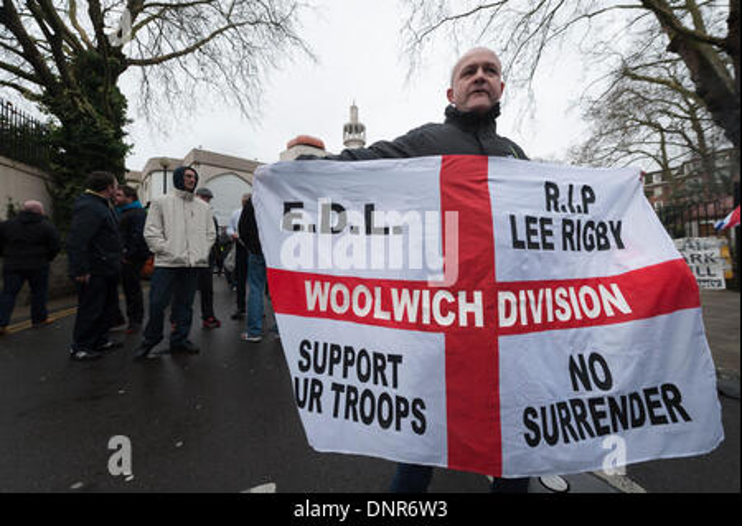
would the man's black jacket seen at (93, 238) be more than 0.2 m across
(yes/no) Yes.
what depth is the man's black jacket seen at (93, 238) at
In metres, please. Round it. 3.4 m.
Give an estimate of the overall length of the white flag with red cross seen at (485, 315). In metres, please. Round it. 1.7 m.
What is the maximum extent of the man's black jacket seen at (93, 238), in metres? Round it. 0.7 m.
In the real world, how long is the person in background seen at (177, 261), in metres? Round it. 1.6 m.
